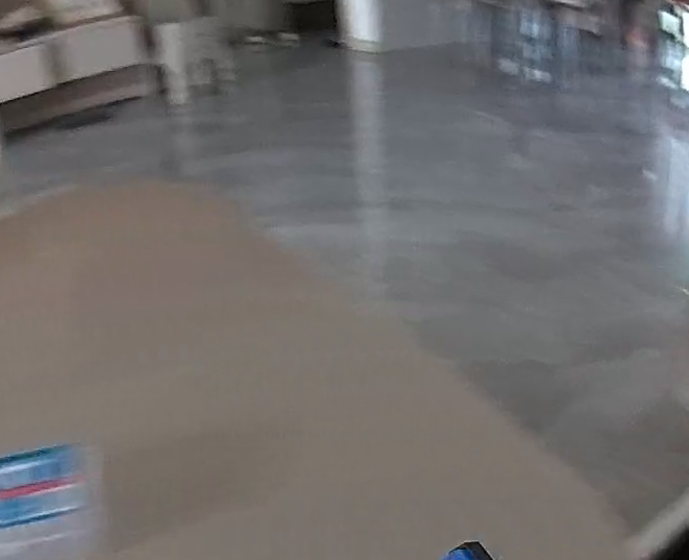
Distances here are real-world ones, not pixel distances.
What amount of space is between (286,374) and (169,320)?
100mm

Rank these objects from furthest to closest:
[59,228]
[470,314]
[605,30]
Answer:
[605,30] → [470,314] → [59,228]

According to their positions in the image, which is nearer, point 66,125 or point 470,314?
point 470,314

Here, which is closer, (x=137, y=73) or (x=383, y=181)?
(x=383, y=181)

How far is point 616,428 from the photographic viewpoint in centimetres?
95.8

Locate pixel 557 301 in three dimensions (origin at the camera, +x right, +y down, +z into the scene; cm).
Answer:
(44.4, 3.2, 128.3)

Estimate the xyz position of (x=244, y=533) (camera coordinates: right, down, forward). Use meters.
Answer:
(-0.041, 0.110, 0.262)

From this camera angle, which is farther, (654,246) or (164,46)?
(164,46)

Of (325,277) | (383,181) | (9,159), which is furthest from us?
(9,159)

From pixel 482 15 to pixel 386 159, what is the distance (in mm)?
2555

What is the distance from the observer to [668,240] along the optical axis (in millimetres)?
1582

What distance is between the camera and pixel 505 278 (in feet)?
4.472

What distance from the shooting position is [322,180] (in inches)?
72.50

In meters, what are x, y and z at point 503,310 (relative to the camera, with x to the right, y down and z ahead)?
(0.319, 0.051, 1.252)

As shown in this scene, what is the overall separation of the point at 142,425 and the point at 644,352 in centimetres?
107.5

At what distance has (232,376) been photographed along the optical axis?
1.179 ft

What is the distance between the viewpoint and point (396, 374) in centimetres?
35.9

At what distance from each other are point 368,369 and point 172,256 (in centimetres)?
20.9

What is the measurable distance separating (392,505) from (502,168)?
182.8 centimetres

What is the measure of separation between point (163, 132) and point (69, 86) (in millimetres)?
613

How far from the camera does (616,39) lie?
3607mm

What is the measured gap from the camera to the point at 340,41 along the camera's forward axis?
13.567ft

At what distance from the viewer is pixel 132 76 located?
2.777 metres
